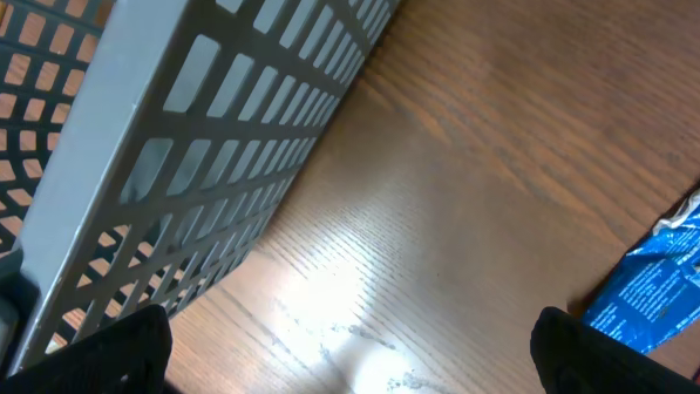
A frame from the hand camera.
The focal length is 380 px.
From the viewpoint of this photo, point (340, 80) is 27.4 cm away.
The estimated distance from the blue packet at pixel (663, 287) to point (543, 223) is 9.0 cm.
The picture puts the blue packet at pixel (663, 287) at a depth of 27.7 cm.
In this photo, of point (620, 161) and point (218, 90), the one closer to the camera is point (218, 90).
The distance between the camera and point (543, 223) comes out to 31.4 cm.
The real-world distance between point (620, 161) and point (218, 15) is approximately 31.4 cm.
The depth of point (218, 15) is 10.3 cm.
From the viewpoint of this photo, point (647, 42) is 28.3 cm away.
